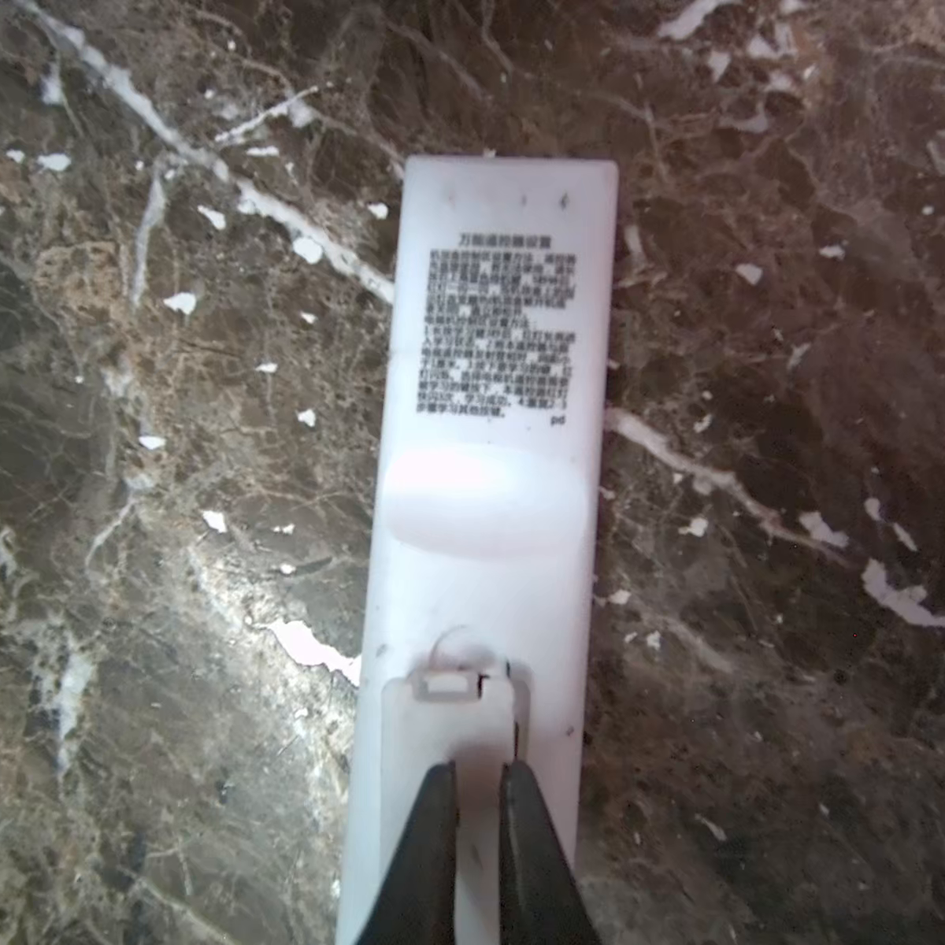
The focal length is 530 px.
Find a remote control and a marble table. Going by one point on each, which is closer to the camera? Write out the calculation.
Remote control: at (485, 392), depth ≈ 11.2 cm
Marble table: at (52, 410), depth ≈ 14.0 cm
Comparison: 11.2 < 14.0
Closer: remote control
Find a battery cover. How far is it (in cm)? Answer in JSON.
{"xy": [428, 729], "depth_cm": 9.9}
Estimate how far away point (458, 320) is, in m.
0.114
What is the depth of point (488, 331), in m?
0.114
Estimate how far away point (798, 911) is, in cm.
11.8
